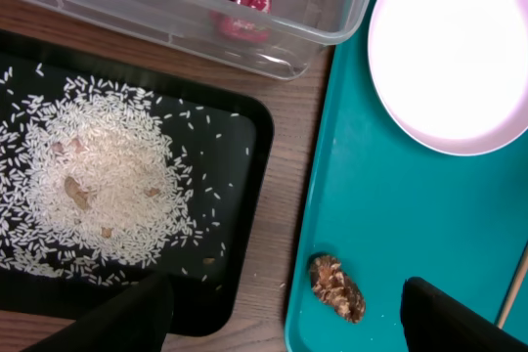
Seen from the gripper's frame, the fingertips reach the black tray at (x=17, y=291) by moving 0.211 metres left, 0.116 metres down and 0.109 metres forward.
